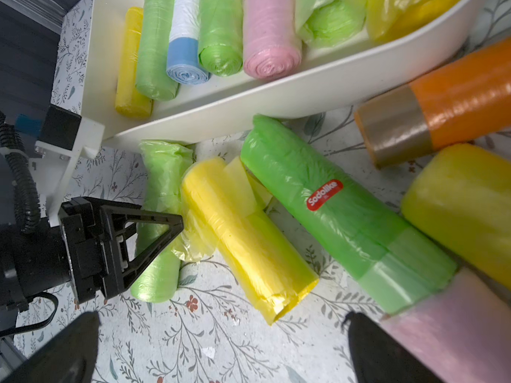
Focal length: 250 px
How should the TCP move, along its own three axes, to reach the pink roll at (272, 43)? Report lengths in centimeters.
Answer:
In the gripper's frame, the offset from the fingertips to the pink roll at (272, 43) is 3.5 centimeters right, 9.1 centimeters up and 15.7 centimeters forward.
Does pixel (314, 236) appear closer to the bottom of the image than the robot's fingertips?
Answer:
No.
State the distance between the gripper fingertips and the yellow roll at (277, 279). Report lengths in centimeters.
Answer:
The straight-line distance between the gripper tips and the yellow roll at (277, 279) is 7.9 centimeters.
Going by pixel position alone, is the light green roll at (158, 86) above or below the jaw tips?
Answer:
The light green roll at (158, 86) appears above the jaw tips in the frame.
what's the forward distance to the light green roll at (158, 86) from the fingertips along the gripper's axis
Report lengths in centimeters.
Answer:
To be level with the light green roll at (158, 86), the gripper must still advance 24.0 centimeters.
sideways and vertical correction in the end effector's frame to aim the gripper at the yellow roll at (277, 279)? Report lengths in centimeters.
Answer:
Aligning the claw with the yellow roll at (277, 279) in the tool frame takes 3.4 centimeters right and 3.9 centimeters down.
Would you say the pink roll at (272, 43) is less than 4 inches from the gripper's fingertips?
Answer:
No.
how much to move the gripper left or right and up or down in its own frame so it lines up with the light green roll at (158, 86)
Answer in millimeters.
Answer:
Aligning the claw with the light green roll at (158, 86) in the gripper frame takes 79 millimeters left and 53 millimeters up.
